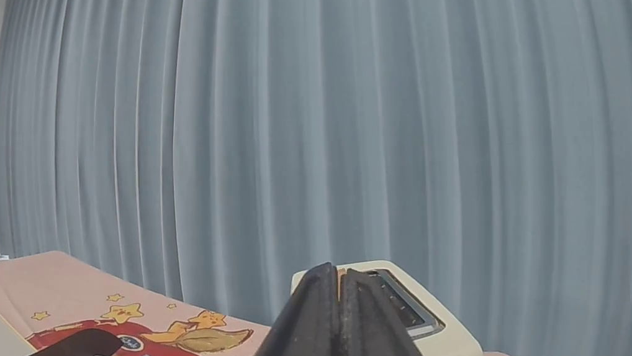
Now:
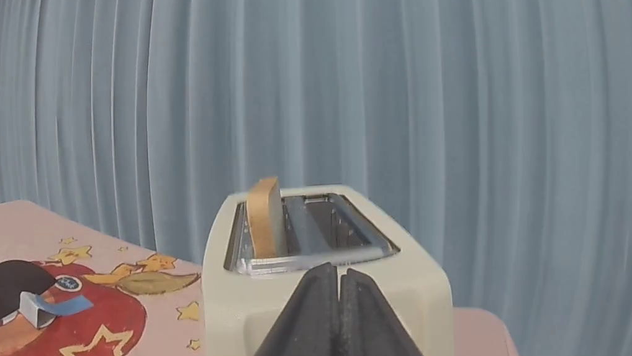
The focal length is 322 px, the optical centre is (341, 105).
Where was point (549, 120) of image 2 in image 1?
[556, 171]
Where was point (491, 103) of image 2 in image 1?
[502, 157]
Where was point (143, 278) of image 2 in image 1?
[199, 336]
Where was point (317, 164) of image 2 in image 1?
[341, 218]
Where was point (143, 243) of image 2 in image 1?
[172, 289]
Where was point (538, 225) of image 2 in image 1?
[548, 267]
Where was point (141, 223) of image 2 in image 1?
[166, 268]
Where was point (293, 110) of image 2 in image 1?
[317, 166]
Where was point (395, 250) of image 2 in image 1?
[441, 325]
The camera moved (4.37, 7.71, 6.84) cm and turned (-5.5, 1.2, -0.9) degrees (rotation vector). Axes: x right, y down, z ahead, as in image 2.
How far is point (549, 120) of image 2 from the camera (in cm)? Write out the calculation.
Same point in image 1: (556, 171)
Lens distortion: too large to triangulate
Depth ≈ 73.3 cm
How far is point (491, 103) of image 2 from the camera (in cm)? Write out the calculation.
Same point in image 1: (502, 157)
Lens distortion: too large to triangulate
Depth ≈ 78.5 cm
